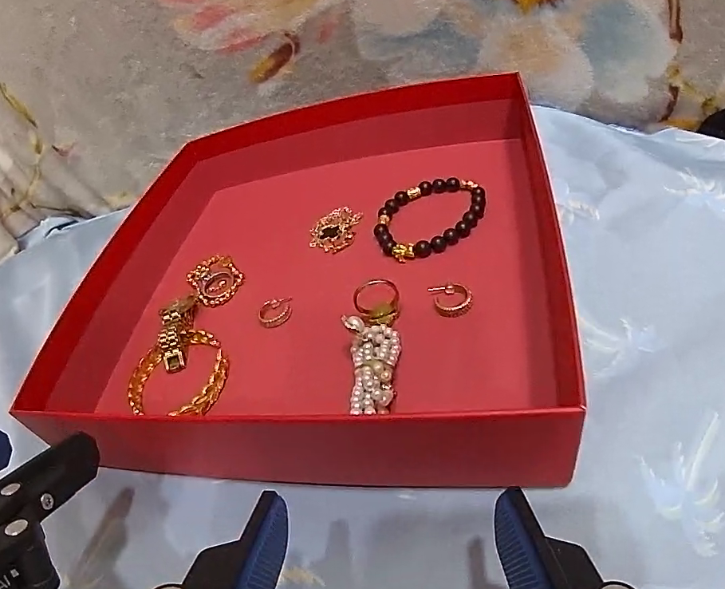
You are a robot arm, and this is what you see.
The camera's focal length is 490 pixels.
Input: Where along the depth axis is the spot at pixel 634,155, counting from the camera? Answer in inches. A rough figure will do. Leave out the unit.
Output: 11
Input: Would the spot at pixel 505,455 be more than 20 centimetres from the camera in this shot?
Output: no
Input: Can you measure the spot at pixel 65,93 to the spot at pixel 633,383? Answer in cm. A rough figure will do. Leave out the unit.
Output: 52
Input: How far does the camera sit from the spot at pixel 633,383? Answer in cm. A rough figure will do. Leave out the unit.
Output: 17
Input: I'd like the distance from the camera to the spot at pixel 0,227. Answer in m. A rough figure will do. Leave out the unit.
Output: 0.49
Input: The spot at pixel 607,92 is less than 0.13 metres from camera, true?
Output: no
